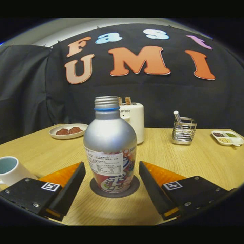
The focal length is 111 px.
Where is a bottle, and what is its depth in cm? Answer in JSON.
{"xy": [110, 142], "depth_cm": 12.9}
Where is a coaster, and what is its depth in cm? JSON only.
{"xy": [96, 188], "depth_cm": 19.4}
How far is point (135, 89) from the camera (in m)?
0.674
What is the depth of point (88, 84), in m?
0.779
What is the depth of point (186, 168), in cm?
22.6
